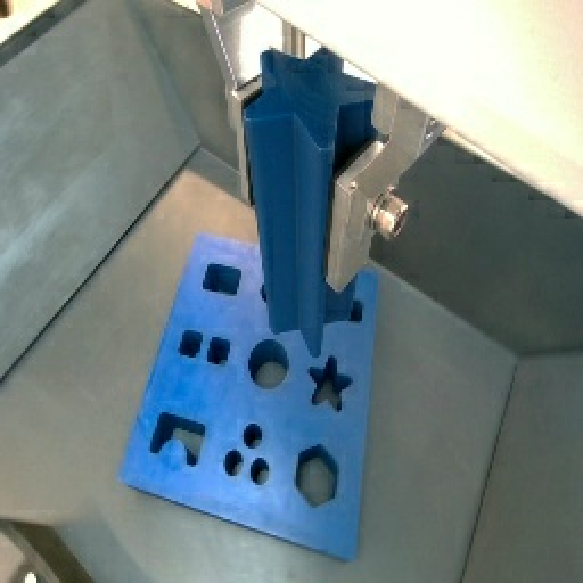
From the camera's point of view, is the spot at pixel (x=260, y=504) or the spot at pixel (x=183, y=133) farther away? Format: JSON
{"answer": "spot at pixel (x=183, y=133)"}
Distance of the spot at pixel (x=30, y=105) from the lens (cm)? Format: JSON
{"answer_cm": 45.1}
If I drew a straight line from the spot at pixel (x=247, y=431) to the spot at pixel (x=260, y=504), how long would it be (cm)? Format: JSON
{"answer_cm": 5.5}
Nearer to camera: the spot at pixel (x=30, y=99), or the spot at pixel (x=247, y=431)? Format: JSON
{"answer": "spot at pixel (x=247, y=431)"}
